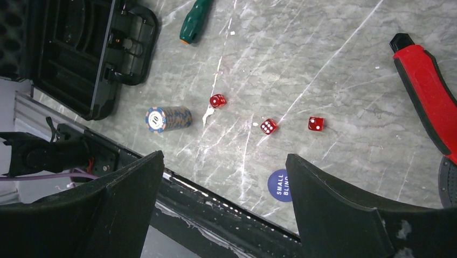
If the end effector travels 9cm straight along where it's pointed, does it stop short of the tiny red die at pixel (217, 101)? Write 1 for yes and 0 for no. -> 1
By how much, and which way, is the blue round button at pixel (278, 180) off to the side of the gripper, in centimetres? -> 7.2cm to the right, roughly.
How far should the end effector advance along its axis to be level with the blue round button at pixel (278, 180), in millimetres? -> 81mm along the approach axis.
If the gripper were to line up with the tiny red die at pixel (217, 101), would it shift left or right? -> Left!
